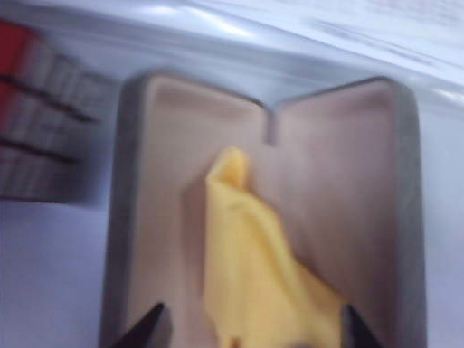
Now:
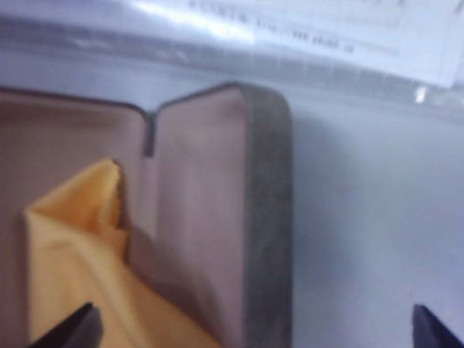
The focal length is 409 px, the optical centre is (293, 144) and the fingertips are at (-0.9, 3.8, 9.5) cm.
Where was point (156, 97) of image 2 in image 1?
[271, 96]
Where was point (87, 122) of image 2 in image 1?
[221, 114]
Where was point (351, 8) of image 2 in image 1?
[432, 32]
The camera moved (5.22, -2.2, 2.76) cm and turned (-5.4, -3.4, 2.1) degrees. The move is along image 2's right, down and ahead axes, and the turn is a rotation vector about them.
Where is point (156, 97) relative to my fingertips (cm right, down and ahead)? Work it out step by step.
Match in image 1: (271, 96)
Lens distortion: small
Corrected for the turn = (271, 96) rotated by (5.4, 3.4, -2.1) degrees = (293, 57)
Parallax in x = 293 − 156 = 137 px
Pixels from centre = 293 − 293 = 0 px
Depth = (focal length × move right − pixels from centre × move ahead) / parallax = (409 × 5.22 − 0 × 2.76) / 137 = (2134.98 − 0) / 137 = 2134.98 / 137 = 15.6 cm
Right of the camera = (x − centre x) × depth / focal length = (156 − 293) × 15.6 / 409 = -5.2 cm
Down from the camera = (y − centre y) × depth / focal length = (97 − 144) × 15.6 / 409 = -1.8 cm
Offset = (right, down, depth) − fingertips = (-5.2, -1.8, 15.6) − (-0.9, 3.8, 9.5) = (-4.3, -5.6, 6.1) cm
If I closed now, would that point be between the fingertips? no
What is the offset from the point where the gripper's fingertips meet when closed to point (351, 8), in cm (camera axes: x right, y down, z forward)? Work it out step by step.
Match in image 1: (432, 32)
Lens distortion: small
Corrected for the turn = (432, 32) rotated by (5.4, 3.4, -2.1) degrees = (459, -20)
Parallax in x = 459 − 351 = 108 px
Pixels from centre = 459 − 293 = 166 px
Depth = (focal length × move right − pixels from centre × move ahead) / parallax = (409 × 5.22 − 166 × 2.76) / 108 = (2134.98 − 458.16) / 108 = 1676.82 / 108 = 15.5 cm
Right of the camera = (x − centre x) × depth / focal length = (351 − 293) × 15.5 / 409 = 2.2 cm
Down from the camera = (y − centre y) × depth / focal length = (8 − 144) × 15.5 / 409 = -5.2 cm
Offset = (right, down, depth) − fingertips = (2.2, -5.2, 15.5) − (-0.9, 3.8, 9.5) = (3.1, -9.0, 6.0) cm
If I closed now, would that point be between the fingertips? no
